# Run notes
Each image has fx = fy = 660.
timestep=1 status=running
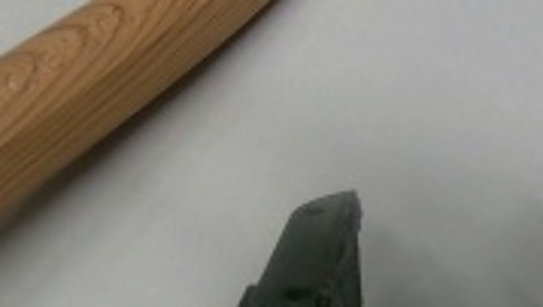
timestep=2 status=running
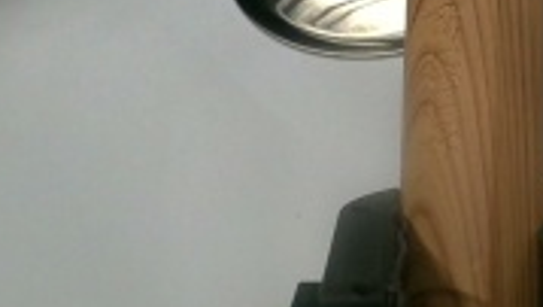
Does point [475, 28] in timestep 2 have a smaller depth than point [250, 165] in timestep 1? yes
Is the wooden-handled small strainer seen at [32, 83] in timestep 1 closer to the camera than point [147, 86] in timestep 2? yes
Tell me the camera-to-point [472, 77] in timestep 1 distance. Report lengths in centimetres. 14.1 centimeters
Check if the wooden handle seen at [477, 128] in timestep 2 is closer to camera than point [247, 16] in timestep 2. yes
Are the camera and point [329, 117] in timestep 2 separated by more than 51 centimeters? no
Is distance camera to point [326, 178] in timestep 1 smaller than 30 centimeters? yes
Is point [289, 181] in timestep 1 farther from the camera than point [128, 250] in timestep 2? no
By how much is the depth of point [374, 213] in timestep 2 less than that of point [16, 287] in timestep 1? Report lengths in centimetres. 3.1 centimeters
